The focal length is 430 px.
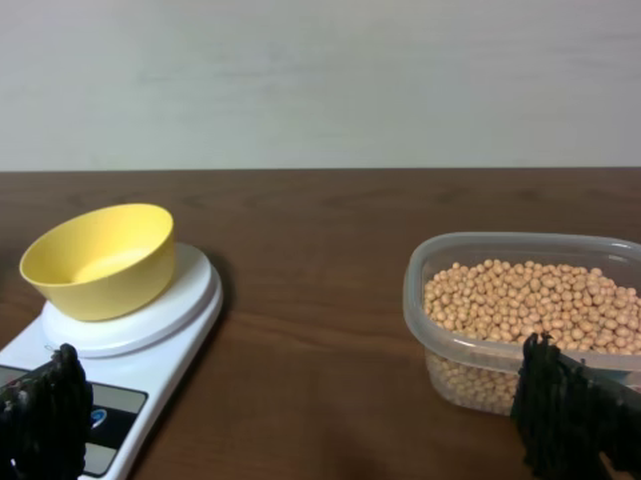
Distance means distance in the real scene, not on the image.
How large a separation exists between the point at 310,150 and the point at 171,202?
20.6cm

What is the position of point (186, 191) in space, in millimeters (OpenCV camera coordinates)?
(-193, -70, 610)

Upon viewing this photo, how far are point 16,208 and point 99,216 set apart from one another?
0.367 metres

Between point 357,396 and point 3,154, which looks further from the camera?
point 3,154

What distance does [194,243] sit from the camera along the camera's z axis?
1.584 ft

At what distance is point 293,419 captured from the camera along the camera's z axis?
11.01 inches

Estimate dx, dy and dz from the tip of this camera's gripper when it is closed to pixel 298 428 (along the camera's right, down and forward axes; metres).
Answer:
(-0.008, 0.085, 0.179)

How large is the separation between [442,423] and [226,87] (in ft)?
1.623

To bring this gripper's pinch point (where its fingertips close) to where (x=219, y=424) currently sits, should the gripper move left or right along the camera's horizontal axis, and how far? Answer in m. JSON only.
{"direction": "left", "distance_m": 0.060}

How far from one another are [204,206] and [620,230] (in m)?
0.456

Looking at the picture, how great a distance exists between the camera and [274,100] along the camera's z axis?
58.1cm

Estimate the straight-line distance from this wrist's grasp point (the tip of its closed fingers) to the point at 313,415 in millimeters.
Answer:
203

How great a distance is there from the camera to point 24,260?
0.320m

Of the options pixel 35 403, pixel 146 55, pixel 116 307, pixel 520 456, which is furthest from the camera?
pixel 146 55

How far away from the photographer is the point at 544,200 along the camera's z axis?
0.481 meters

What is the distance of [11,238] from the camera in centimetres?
54.4

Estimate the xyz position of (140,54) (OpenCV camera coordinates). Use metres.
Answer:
(-0.250, -0.259, 0.583)

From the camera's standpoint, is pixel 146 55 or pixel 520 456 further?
pixel 146 55

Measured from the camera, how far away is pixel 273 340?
342 millimetres

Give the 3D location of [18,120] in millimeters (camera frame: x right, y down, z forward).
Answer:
(-504, -199, 686)

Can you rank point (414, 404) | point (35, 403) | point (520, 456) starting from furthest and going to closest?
1. point (414, 404)
2. point (520, 456)
3. point (35, 403)

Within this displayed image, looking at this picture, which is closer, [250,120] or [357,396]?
[357,396]

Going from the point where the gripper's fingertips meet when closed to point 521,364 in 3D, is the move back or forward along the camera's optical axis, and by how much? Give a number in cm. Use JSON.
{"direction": "forward", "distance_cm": 12.8}

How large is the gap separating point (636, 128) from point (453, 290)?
38.8cm

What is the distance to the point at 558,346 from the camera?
248 mm

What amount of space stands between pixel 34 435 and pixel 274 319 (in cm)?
29.0

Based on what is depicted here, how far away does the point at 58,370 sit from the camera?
8.5 centimetres
